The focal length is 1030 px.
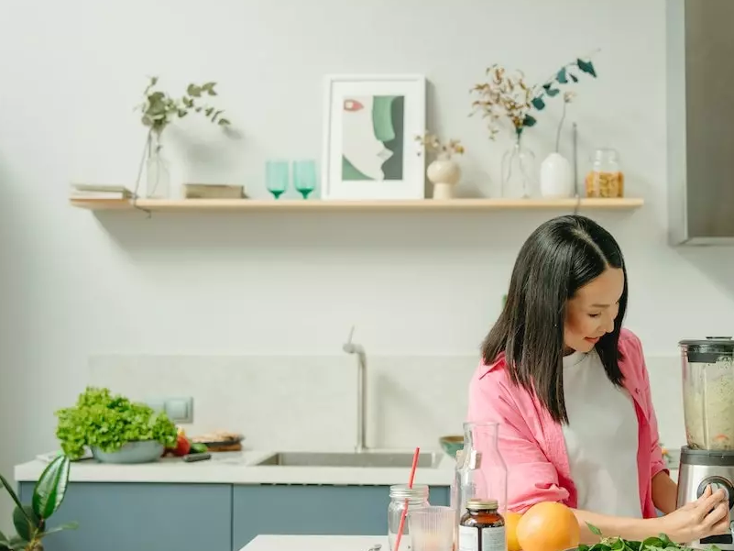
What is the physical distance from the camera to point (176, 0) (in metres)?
3.74

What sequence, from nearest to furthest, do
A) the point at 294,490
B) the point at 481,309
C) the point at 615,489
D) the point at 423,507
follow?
the point at 423,507 → the point at 615,489 → the point at 294,490 → the point at 481,309

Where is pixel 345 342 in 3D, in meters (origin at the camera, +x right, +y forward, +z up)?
(-0.08, 3.61, -0.23)

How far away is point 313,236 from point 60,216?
901 millimetres

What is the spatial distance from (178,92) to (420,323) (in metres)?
1.19

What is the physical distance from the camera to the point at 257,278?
3.66m

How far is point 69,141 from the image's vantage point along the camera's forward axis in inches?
147

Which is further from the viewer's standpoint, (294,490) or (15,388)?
(15,388)

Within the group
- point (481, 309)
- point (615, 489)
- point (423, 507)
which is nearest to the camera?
point (423, 507)

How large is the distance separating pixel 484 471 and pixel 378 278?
6.91ft

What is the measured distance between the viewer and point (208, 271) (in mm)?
3677

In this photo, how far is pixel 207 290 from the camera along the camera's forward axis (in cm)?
367

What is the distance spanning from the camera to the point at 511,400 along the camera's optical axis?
6.56 ft

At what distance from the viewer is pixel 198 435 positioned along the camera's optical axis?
354 centimetres

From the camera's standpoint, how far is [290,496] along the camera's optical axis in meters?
3.02

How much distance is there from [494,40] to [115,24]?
1350mm

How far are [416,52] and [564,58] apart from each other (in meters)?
0.52

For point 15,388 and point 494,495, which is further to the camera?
point 15,388

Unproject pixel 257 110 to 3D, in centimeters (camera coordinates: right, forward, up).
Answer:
(-39, 367, 58)

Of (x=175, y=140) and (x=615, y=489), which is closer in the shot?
(x=615, y=489)

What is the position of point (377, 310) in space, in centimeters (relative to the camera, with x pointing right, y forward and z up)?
(4, 361, -12)

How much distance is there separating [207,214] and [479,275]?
977 mm

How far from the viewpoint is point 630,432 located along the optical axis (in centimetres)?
212
